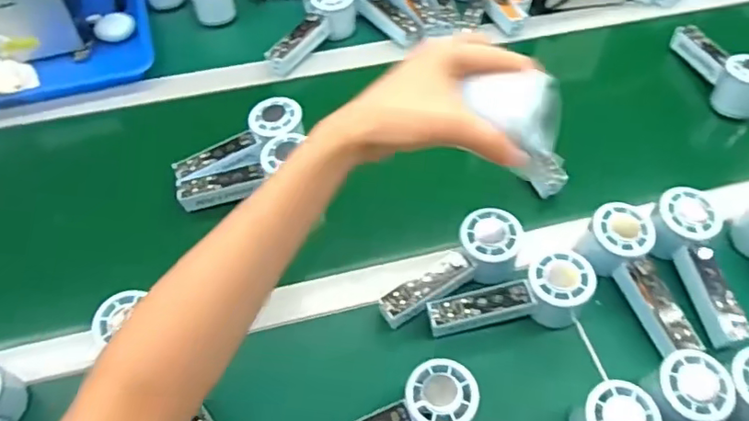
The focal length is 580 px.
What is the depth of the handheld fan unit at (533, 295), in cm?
54.2
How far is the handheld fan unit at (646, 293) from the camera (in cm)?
54.4
